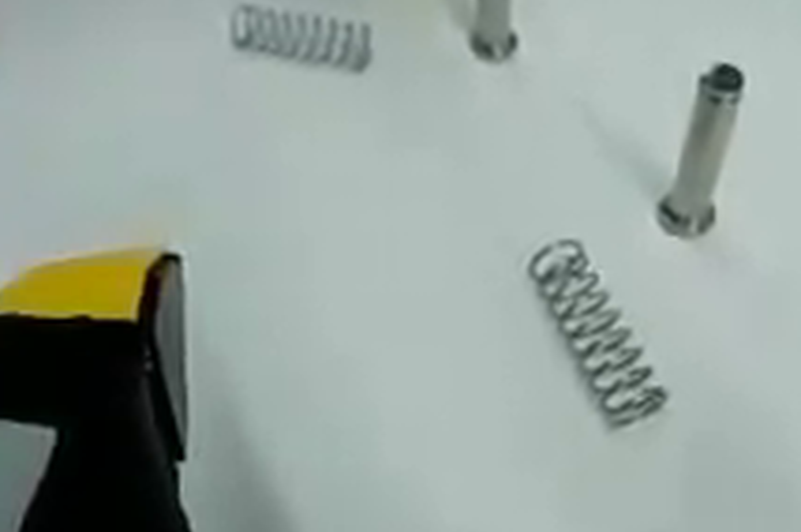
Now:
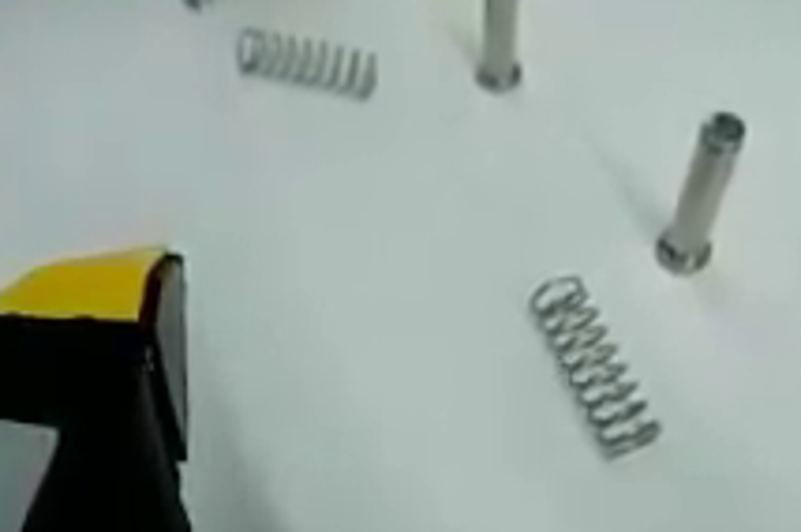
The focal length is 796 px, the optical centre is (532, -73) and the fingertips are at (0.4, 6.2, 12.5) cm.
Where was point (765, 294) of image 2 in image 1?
[770, 255]
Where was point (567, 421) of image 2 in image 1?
[569, 390]
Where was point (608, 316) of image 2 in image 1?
[609, 281]
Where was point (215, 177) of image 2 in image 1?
[212, 159]
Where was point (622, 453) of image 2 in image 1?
[627, 422]
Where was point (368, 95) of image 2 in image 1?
[363, 68]
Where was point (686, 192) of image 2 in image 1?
[687, 153]
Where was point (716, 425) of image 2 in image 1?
[724, 391]
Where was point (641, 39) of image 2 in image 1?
[638, 4]
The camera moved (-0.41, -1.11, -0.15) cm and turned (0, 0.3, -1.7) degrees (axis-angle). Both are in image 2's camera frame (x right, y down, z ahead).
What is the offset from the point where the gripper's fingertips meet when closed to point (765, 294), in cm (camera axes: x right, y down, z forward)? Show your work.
Same point in image 1: (770, 255)
Lens distortion: too large to triangulate
Depth by eye ≈ 20.8 cm
Right of the camera ≈ 6.8 cm
Down from the camera ≈ 10.7 cm
From the fingertips = (right, down, depth) − fingertips = (6.8, 10.7, 20.8) − (0.4, 6.2, 12.5) = (6.4, 4.5, 8.3) cm
Between the fingers? no
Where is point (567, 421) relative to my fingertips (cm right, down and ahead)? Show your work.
Same point in image 1: (569, 390)
Lens distortion: too large to triangulate
Depth by eye ≈ 17.4 cm
Right of the camera ≈ 0.9 cm
Down from the camera ≈ 12.6 cm
From the fingertips = (right, down, depth) − fingertips = (0.9, 12.6, 17.4) − (0.4, 6.2, 12.5) = (0.5, 6.4, 4.9) cm
Between the fingers? no
